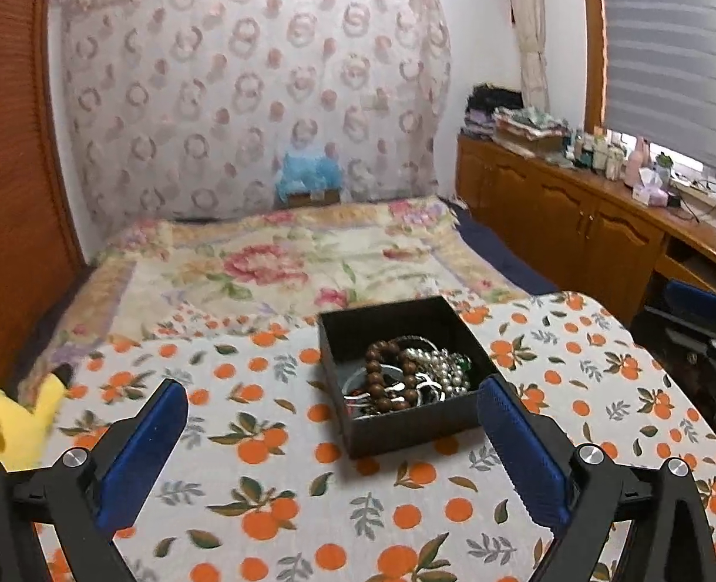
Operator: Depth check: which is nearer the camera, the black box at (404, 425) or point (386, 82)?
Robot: the black box at (404, 425)
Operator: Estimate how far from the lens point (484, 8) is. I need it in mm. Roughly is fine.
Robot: 1717mm
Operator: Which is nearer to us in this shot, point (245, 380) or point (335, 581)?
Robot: point (335, 581)
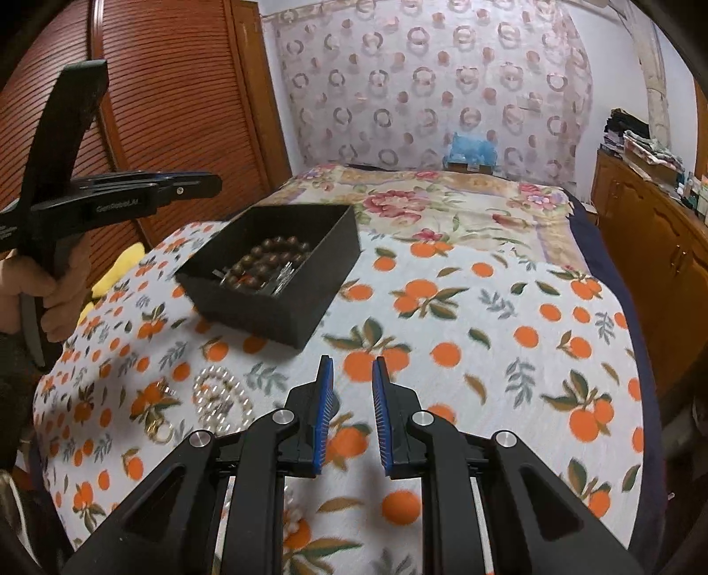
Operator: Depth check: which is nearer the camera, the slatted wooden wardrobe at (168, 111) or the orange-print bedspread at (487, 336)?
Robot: the orange-print bedspread
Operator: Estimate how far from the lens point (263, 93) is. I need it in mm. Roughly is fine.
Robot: 1564mm
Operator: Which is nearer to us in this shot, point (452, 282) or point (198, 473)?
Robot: point (198, 473)
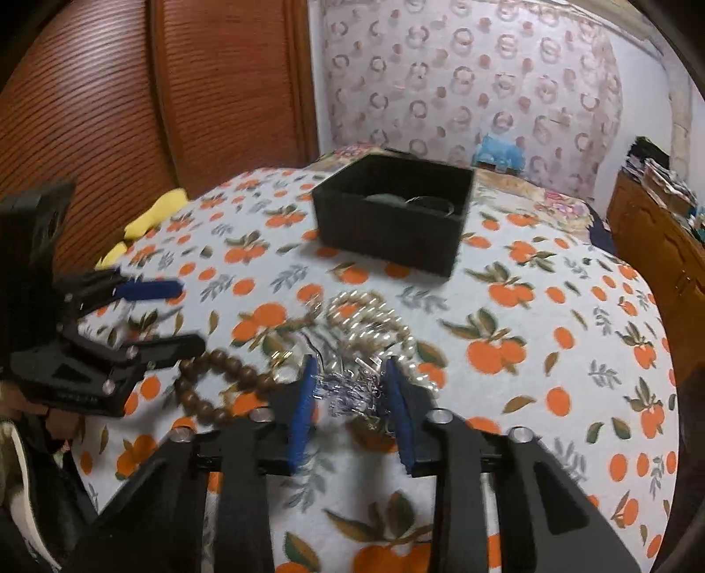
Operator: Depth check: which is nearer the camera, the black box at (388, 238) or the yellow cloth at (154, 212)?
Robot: the black box
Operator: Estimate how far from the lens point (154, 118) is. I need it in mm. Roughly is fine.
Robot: 567mm
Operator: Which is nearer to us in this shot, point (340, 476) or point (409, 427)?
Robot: point (409, 427)
